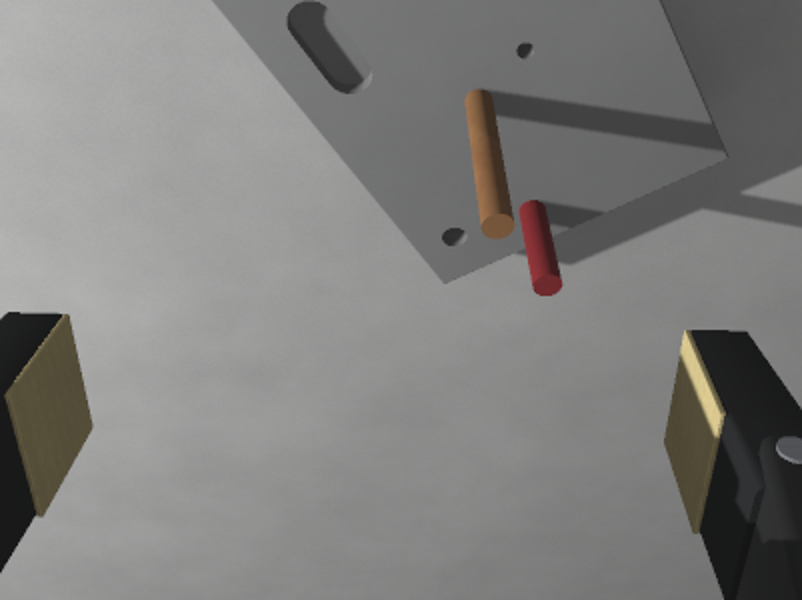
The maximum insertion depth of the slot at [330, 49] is 0.4 centimeters.
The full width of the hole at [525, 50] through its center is 0.4 centimeters.
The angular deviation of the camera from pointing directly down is 45 degrees.
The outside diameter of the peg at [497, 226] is 0.7 centimeters.
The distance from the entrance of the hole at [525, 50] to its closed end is 0.7 centimeters.
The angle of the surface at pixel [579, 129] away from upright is 90 degrees.
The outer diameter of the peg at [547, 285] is 0.7 centimeters.
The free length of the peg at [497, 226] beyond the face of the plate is 4.7 centimeters.
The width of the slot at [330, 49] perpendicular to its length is 1.1 centimeters.
